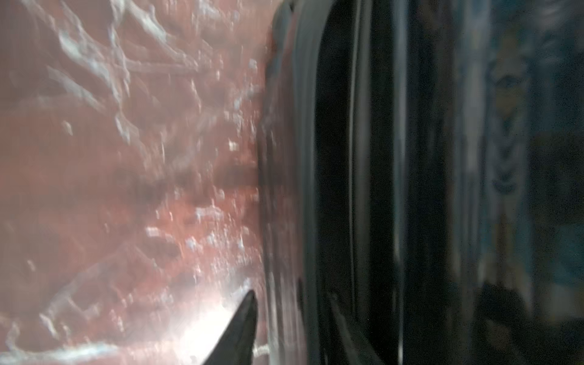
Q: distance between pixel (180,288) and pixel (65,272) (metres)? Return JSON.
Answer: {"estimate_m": 0.069}
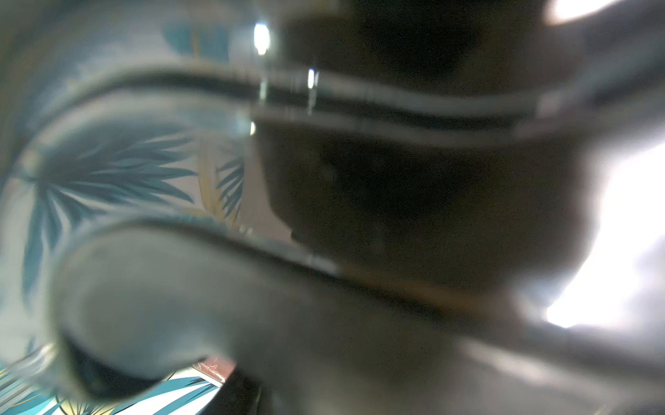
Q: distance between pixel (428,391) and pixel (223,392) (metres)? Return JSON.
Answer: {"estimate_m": 0.056}
